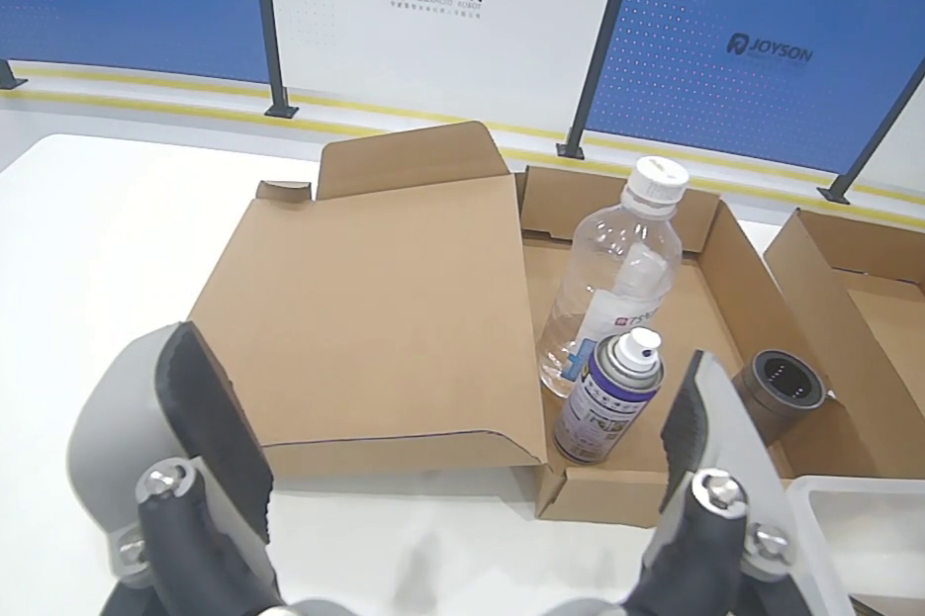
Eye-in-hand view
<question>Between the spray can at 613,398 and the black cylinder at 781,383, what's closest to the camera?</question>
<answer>The spray can is nearer the lens.</answer>
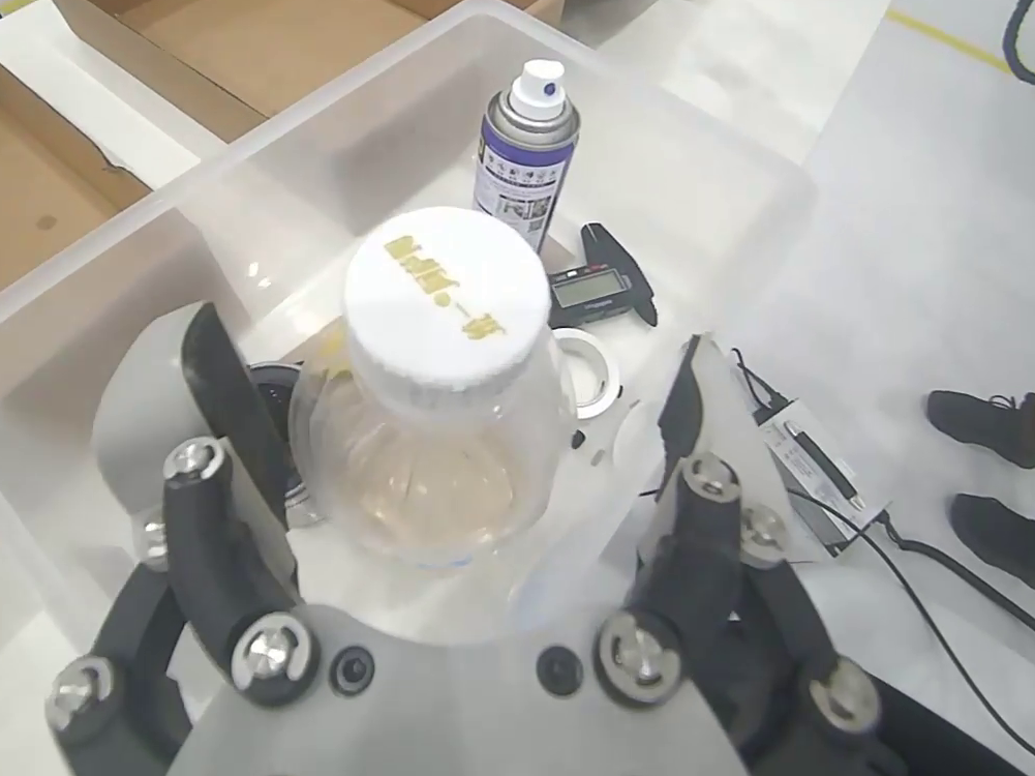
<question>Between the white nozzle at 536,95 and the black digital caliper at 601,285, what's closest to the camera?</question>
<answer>The white nozzle is nearer the lens.</answer>
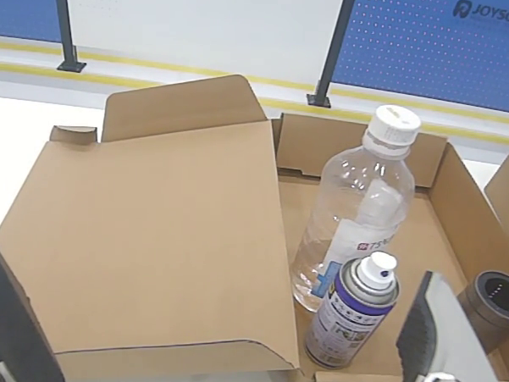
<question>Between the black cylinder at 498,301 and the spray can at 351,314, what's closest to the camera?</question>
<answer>The spray can is nearer the lens.</answer>
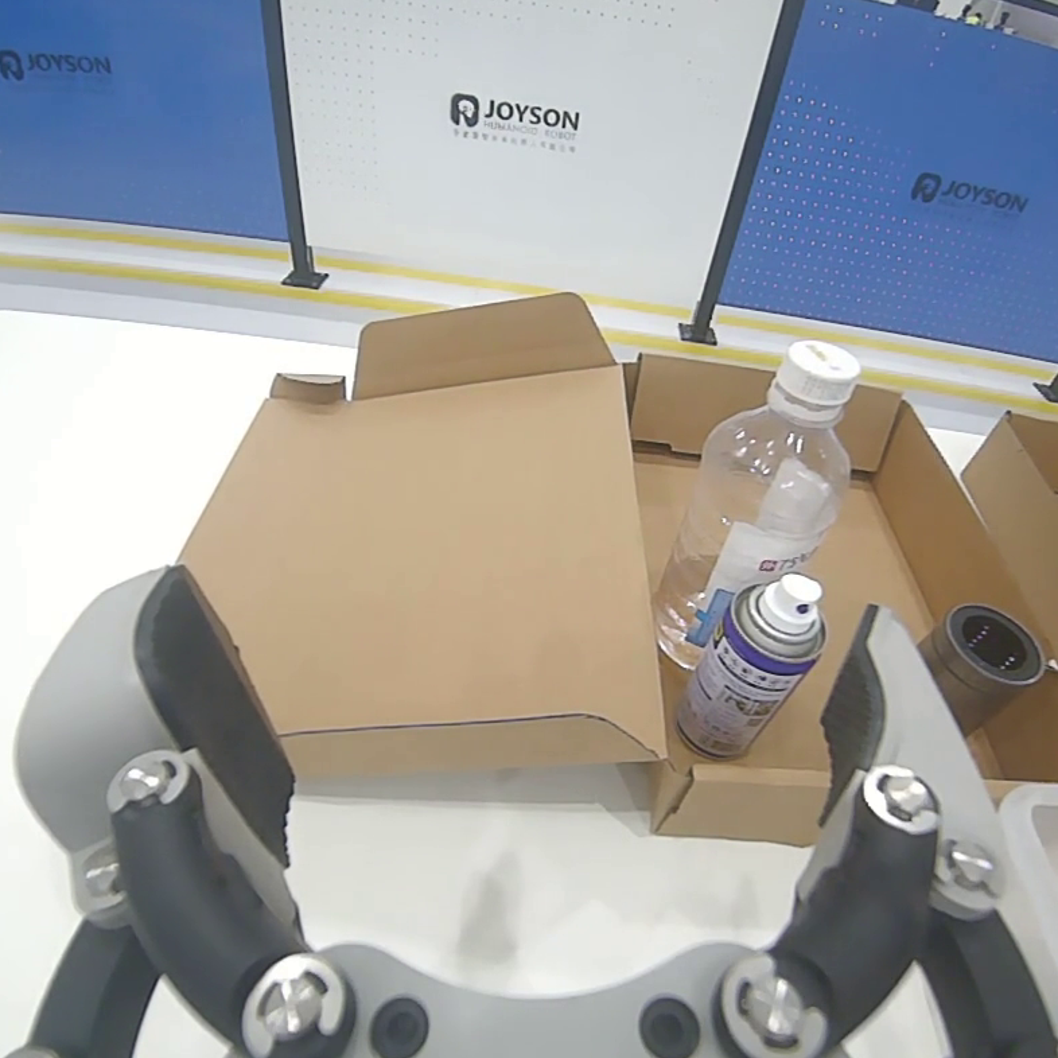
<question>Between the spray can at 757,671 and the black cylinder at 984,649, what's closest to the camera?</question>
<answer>The spray can is nearer the lens.</answer>
